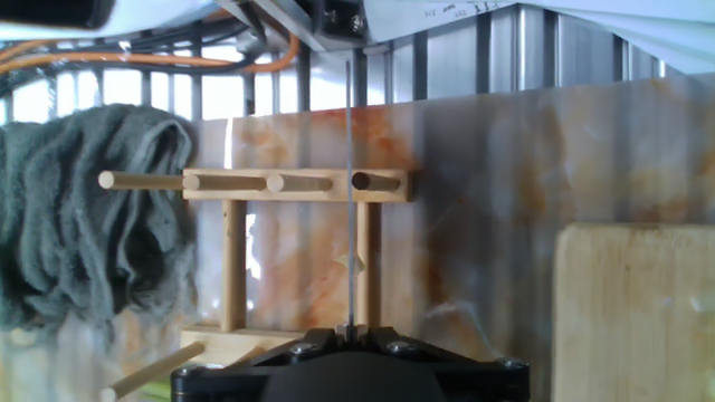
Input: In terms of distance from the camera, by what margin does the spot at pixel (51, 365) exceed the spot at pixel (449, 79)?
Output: 2.4 in.
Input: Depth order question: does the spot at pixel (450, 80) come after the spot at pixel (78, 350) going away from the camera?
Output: No.
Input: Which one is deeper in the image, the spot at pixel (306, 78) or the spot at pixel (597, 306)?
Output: The spot at pixel (306, 78).
